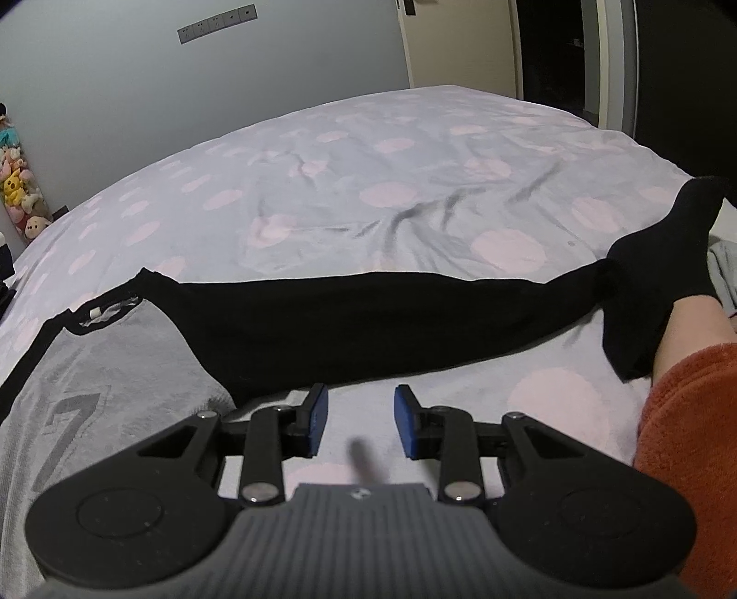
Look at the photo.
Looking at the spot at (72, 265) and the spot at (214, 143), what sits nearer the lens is the spot at (72, 265).
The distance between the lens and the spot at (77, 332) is 32.5 centimetres.
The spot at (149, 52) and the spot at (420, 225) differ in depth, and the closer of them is the spot at (420, 225).
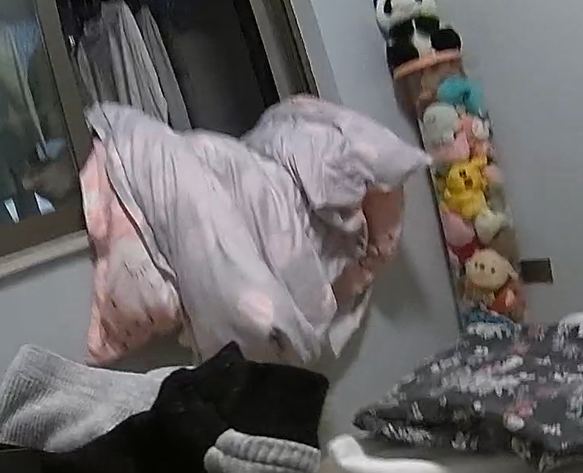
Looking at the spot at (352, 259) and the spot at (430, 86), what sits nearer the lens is the spot at (352, 259).
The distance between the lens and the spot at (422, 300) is 208.8 centimetres.
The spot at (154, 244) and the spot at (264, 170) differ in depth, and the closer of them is the spot at (154, 244).
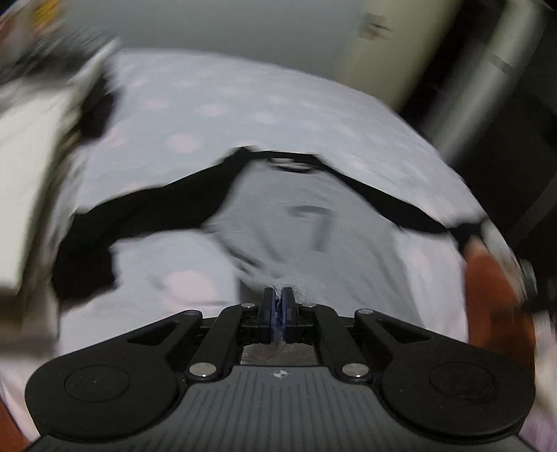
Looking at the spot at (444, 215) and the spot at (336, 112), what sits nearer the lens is the spot at (444, 215).
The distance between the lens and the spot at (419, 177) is 75.8 centimetres.
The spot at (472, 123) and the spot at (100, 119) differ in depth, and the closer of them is the spot at (100, 119).
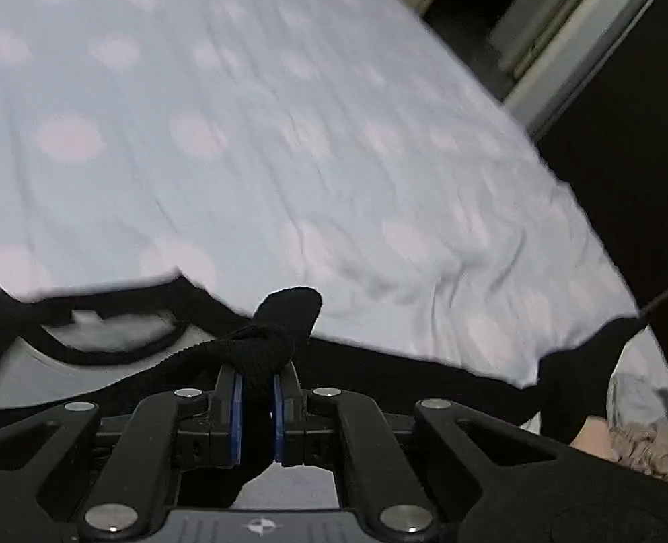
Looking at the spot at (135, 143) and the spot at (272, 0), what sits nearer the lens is the spot at (135, 143).
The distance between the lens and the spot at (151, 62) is 56.3 centimetres.
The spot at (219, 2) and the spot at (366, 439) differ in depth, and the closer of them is the spot at (366, 439).
